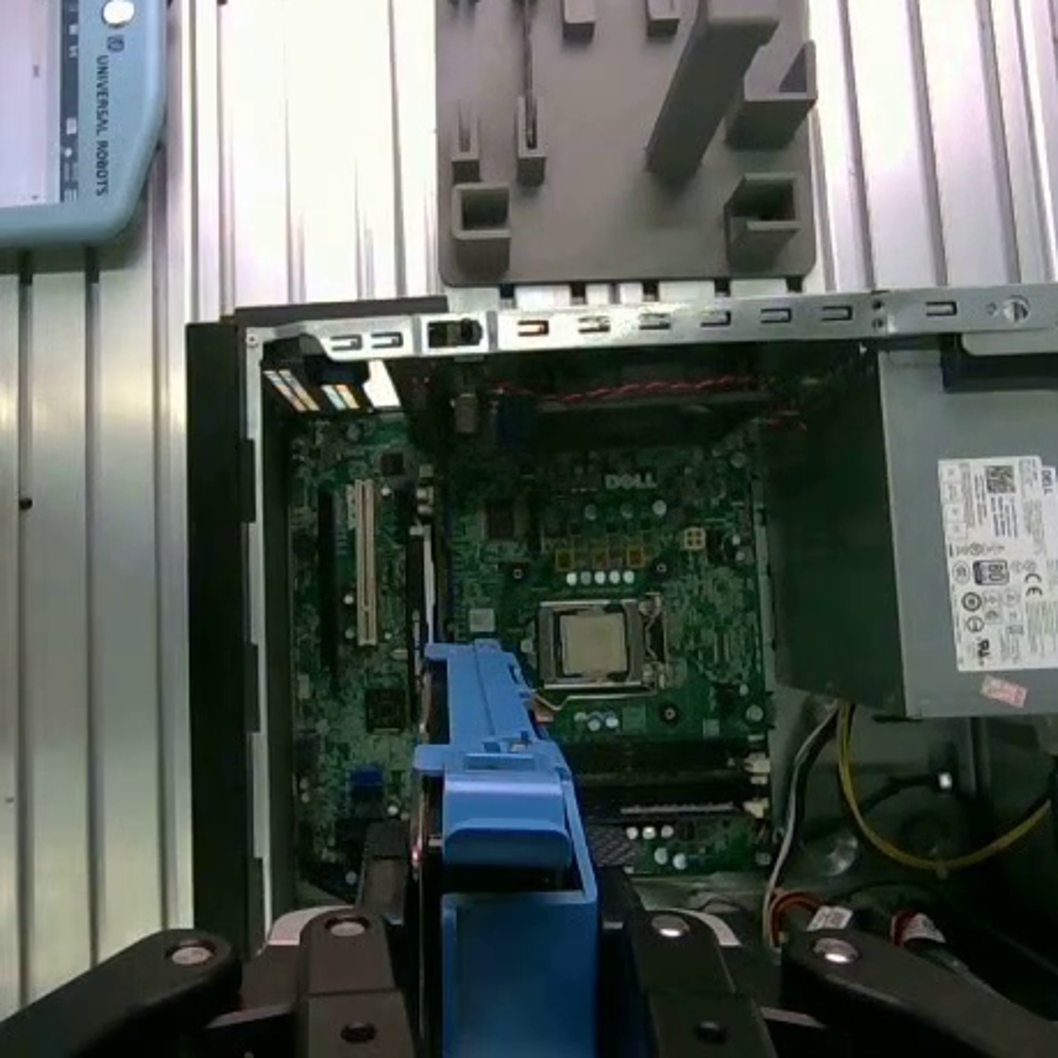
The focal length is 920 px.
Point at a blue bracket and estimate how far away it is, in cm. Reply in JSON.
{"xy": [517, 943], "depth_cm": 12.4}
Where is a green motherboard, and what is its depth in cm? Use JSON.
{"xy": [609, 563], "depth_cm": 48.0}
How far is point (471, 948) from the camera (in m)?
0.124
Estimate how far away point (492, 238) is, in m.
0.473
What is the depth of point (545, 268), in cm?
51.0
